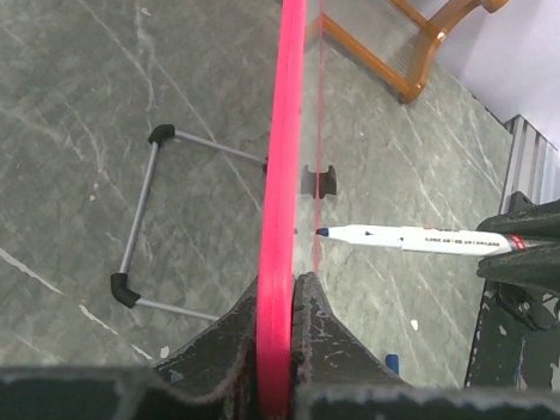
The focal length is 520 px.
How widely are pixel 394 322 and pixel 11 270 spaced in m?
0.315

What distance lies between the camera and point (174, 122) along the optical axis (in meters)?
0.442

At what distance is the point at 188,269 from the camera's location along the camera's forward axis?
387 millimetres

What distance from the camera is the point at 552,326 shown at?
1.921 feet

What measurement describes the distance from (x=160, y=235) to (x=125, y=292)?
0.175 ft

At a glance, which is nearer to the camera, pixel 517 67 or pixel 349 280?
pixel 349 280

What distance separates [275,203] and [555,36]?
767 millimetres

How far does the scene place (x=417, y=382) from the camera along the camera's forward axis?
453 mm

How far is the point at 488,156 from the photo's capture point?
27.61 inches

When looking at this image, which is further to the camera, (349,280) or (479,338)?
(479,338)

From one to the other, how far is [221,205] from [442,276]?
255 millimetres

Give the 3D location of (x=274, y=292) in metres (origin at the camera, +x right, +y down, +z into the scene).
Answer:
(-0.001, 0.016, 0.097)

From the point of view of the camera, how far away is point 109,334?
0.337m

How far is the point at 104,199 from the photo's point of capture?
37.9 centimetres

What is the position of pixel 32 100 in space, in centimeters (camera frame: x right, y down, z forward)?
(-17.9, -7.9, 38.5)

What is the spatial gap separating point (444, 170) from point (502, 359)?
0.771 ft

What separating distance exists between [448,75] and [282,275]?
723 mm

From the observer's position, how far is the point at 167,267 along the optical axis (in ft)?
1.241

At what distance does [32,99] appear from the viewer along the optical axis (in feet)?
1.264

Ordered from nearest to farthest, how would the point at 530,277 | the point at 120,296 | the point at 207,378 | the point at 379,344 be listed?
the point at 207,378 < the point at 530,277 < the point at 120,296 < the point at 379,344

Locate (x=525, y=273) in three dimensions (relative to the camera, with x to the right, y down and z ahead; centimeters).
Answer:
(9.9, 2.6, 20.0)

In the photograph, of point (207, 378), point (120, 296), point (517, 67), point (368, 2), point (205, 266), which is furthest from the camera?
point (517, 67)

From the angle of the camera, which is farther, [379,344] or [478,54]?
[478,54]
